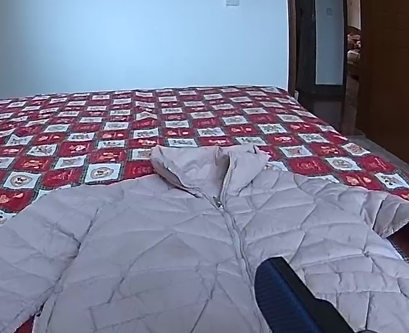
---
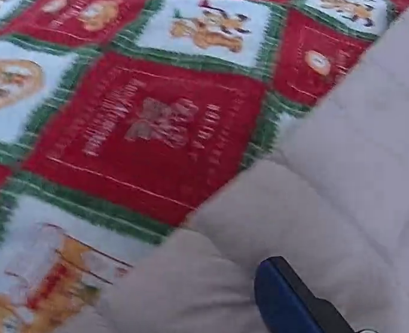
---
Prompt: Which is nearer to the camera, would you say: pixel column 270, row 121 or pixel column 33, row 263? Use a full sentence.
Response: Comparing pixel column 270, row 121 and pixel column 33, row 263, the smaller distance from the camera belongs to pixel column 33, row 263.

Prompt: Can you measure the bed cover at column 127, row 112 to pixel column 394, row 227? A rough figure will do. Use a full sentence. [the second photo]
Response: A string stretched from the bed cover at column 127, row 112 to pixel column 394, row 227 would measure 14 centimeters.

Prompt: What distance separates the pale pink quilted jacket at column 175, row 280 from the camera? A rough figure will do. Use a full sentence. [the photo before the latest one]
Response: The distance from the camera to the pale pink quilted jacket at column 175, row 280 comes out to 42 centimeters.

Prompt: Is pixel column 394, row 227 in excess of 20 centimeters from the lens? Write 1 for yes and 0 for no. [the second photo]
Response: 0

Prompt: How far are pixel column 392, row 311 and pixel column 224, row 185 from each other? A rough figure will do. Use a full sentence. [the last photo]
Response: Going straight from pixel column 392, row 311 to pixel column 224, row 185 covers 9 centimeters.

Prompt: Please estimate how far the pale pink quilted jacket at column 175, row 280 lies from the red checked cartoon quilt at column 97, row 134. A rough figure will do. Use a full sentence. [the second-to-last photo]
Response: distance from the pale pink quilted jacket at column 175, row 280 to the red checked cartoon quilt at column 97, row 134 is roughly 75 centimeters

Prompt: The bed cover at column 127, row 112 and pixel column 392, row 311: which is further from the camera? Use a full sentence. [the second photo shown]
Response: Checking the bed cover at column 127, row 112 against pixel column 392, row 311, the farther from the camera turns out to be the bed cover at column 127, row 112.

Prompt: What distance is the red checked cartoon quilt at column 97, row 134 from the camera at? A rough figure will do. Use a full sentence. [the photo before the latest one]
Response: The camera is separated from the red checked cartoon quilt at column 97, row 134 by 107 centimeters.

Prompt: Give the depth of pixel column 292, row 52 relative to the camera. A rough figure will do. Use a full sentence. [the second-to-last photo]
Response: Looking through the camera, pixel column 292, row 52 is about 266 centimeters away.

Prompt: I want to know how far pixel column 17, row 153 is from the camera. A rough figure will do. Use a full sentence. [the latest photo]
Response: The distance from the camera to pixel column 17, row 153 is 16 centimeters.

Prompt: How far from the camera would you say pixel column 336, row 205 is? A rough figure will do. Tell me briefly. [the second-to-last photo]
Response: Pixel column 336, row 205 is at a depth of 61 centimeters.

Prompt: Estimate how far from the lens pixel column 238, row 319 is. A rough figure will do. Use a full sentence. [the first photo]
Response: Relative to the camera, pixel column 238, row 319 sits at a depth of 38 centimeters.

